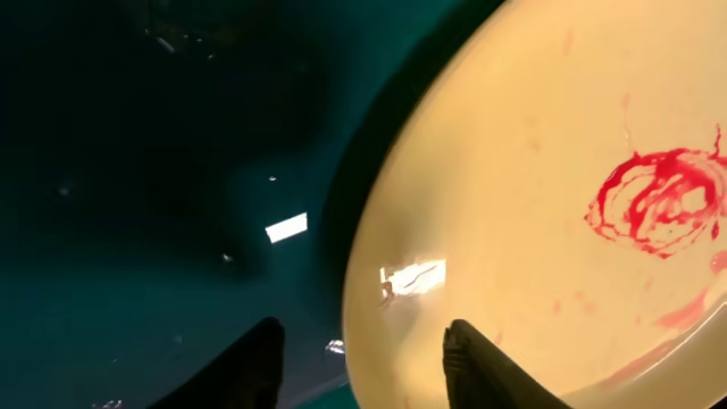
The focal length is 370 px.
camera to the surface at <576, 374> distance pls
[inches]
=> 6.1 in.
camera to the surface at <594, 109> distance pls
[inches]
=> 3.9 in.
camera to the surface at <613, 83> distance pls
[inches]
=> 3.8 in.
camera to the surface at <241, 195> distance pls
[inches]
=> 3.5 in.
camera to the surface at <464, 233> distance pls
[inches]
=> 4.1 in.
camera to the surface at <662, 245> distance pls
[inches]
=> 5.1 in.
